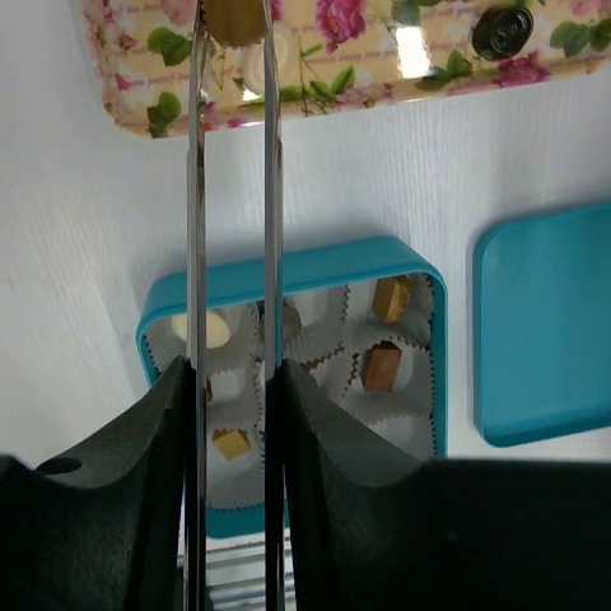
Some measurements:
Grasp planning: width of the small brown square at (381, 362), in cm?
2.4 centimeters
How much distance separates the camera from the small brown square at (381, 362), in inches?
13.7 inches
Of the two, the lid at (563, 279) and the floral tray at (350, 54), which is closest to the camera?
the floral tray
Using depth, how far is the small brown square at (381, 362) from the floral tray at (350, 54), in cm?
19.7 centimeters
